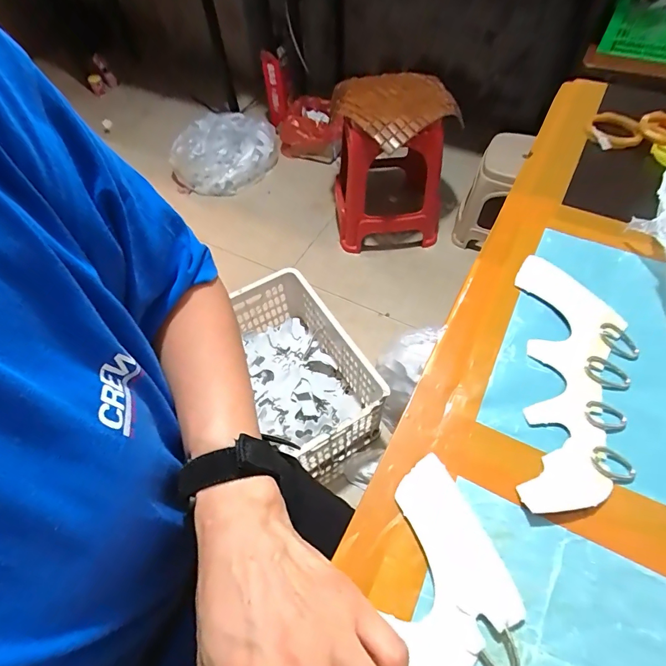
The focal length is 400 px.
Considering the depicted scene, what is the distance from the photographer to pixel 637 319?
33.1 centimetres

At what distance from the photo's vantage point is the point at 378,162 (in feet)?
5.007

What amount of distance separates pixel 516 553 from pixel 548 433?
84 millimetres

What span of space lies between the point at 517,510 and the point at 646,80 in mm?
1339

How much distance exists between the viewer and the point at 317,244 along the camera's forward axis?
1.511 m

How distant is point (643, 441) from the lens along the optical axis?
0.908 feet

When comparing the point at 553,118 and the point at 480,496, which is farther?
the point at 553,118

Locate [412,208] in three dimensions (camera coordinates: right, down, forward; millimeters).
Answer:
(295, -464, 1492)

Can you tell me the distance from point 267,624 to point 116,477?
102mm

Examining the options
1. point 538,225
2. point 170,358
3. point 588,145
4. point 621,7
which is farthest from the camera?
point 621,7

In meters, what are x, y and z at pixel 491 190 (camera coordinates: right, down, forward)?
(0.477, -0.429, 1.208)

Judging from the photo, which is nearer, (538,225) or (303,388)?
(538,225)

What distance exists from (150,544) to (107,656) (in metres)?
0.057

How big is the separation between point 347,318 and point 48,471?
1.093 metres

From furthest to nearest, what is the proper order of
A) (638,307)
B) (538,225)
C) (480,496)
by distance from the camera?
(538,225) > (638,307) > (480,496)

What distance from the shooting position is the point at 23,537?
0.161 meters

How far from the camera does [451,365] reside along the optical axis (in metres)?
0.320

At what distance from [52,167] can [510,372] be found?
31.2cm

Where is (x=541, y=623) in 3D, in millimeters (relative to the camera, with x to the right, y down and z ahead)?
(116, 161, 223)

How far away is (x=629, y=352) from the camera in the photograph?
0.313 metres

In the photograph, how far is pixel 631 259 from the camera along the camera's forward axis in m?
0.368

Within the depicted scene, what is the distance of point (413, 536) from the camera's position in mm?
249

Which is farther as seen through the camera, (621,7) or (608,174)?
(621,7)
